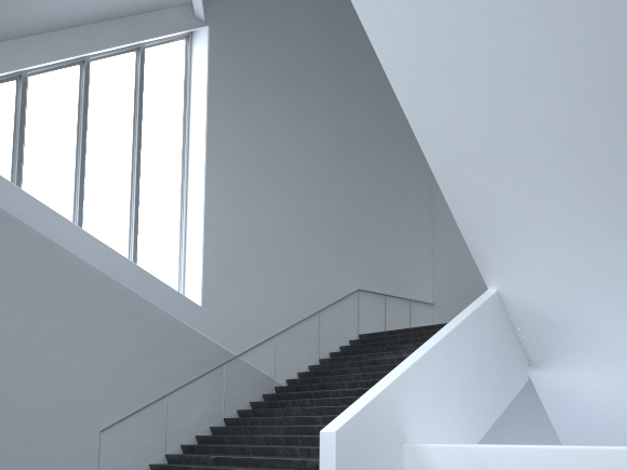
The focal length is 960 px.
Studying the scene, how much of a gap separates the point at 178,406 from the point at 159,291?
7.32 ft

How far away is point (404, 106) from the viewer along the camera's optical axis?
1429cm

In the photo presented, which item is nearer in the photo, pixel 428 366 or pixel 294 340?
pixel 428 366

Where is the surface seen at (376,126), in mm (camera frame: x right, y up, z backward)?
(1633, 2766, -24714)

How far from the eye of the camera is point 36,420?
1597cm

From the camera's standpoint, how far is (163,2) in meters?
19.1

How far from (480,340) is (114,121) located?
8.26 m

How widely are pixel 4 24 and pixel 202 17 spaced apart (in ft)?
16.1

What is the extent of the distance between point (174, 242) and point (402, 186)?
7.79m

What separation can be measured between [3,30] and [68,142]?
97.0 inches

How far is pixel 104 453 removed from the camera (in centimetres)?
1691

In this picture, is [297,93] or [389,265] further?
[389,265]

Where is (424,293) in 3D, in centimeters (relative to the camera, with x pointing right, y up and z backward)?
(297, -157, -2555)

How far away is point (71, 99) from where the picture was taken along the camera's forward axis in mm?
18155

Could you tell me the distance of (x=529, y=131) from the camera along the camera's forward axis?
1263 cm

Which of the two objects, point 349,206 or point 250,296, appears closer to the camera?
point 250,296

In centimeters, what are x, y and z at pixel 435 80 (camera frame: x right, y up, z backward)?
(168, 213, -1327)

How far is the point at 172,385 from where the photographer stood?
60.1 feet

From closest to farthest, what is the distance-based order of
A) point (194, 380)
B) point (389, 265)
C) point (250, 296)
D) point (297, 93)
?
point (194, 380) < point (250, 296) < point (297, 93) < point (389, 265)

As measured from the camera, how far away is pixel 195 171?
19.9 metres

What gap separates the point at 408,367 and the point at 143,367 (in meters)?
6.40

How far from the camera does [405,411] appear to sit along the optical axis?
1306 cm

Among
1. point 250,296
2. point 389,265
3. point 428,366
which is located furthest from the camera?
point 389,265
